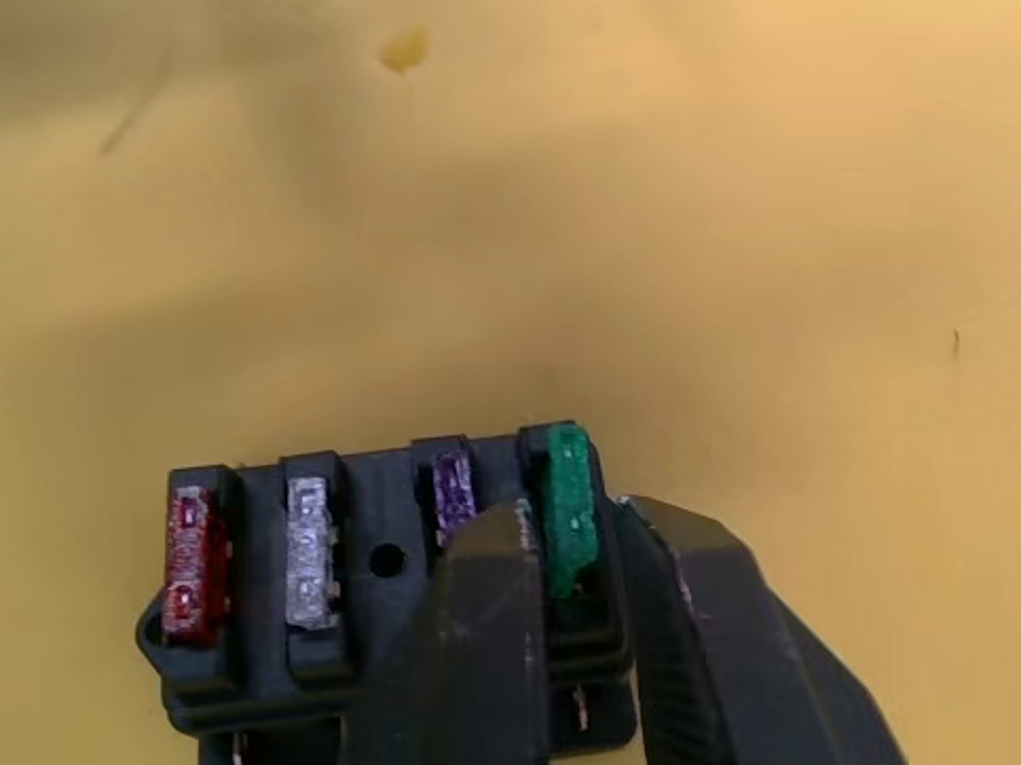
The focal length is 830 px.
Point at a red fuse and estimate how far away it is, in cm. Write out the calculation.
Location: (195, 556)
Edges: (195, 487), (195, 645)
Apparent span = 645 − 487 = 158 px
Physical span ≈ 2.1 cm
Distance = focal length × physical span ÷ apparent span = 830 × 2.1 ÷ 158 = 11.0 cm
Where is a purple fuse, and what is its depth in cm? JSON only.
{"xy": [453, 495], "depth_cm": 11.2}
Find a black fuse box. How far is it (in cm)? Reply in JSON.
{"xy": [261, 689], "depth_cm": 10.5}
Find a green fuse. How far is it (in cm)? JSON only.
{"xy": [571, 527], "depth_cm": 10.6}
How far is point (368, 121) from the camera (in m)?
0.170
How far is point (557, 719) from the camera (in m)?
0.113
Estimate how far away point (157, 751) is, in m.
0.123
